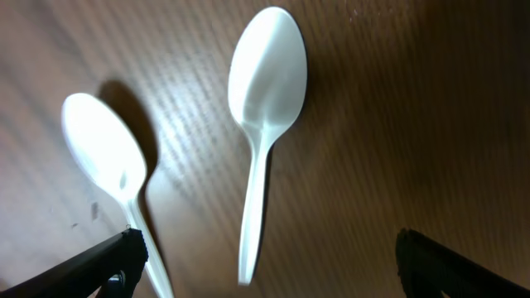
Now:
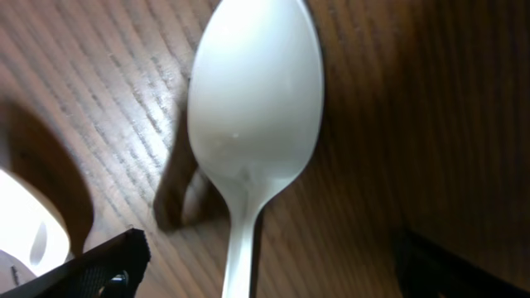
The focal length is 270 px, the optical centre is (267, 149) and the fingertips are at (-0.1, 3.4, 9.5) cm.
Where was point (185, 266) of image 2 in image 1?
[217, 197]
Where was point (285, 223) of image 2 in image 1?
[286, 161]
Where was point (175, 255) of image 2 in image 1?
[211, 188]
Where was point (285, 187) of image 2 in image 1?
[283, 133]
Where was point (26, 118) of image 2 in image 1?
[123, 91]
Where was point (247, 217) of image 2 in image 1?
[260, 156]
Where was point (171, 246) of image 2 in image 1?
[209, 181]
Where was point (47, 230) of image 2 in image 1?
[126, 171]
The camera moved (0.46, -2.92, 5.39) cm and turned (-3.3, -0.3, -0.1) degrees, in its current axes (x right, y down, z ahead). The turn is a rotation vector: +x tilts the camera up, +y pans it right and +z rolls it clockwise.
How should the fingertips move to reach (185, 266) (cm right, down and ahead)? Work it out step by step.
Same point in image 1: (217, 197)
Lens distortion: small
Without the rotation = (217, 197) rotated by (3.3, 0.3, 0.1) degrees = (219, 181)
Shift in y = 181 - 266 = -85 px
Pixels from centre = 181 - 149 = 32 px
Depth = (focal length × move down - pixels from centre × move ahead) / shift = (270 × (-2.92) - 32 × 5.39) / (-85) = (-788.4 - 172.48) / (-85) = -960.88 / (-85) = 11.3 cm
Right of the camera = (x - centre x) × depth / focal length = (185 - 267) × 11.3 / 270 = -3.4 cm
Down from the camera = (y - centre y) × depth / focal length = (266 - 149) × 11.3 / 270 = 4.9 cm
From the fingertips = (right, down, depth) - fingertips = (-3.4, 4.9, 11.3) - (-0.1, 3.4, 9.5) = (-3.3, 1.5, 1.8) cm
Is that point where the fingertips would close? no
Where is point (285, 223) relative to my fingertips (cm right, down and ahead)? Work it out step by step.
Same point in image 1: (286, 161)
Lens distortion: small
Without the rotation = (286, 161) rotated by (3.3, 0.3, 0.1) degrees = (287, 145)
Shift in y = 145 - 223 = -78 px
Pixels from centre = 145 - 149 = -4 px
Depth = (focal length × move down - pixels from centre × move ahead) / shift = (270 × (-2.92) - (-4) × 5.39) / (-78) = (-788.4 - (-21.56)) / (-78) = -766.84 / (-78) = 9.8 cm
Right of the camera = (x - centre x) × depth / focal length = (285 - 267) × 9.8 / 270 = 0.7 cm
Down from the camera = (y - centre y) × depth / focal length = (223 - 149) × 9.8 / 270 = 2.7 cm
From the fingertips = (right, down, depth) - fingertips = (0.7, 2.7, 9.8) - (-0.1, 3.4, 9.5) = (0.8, -0.7, 0.3) cm
Is that point where the fingertips would close? maybe
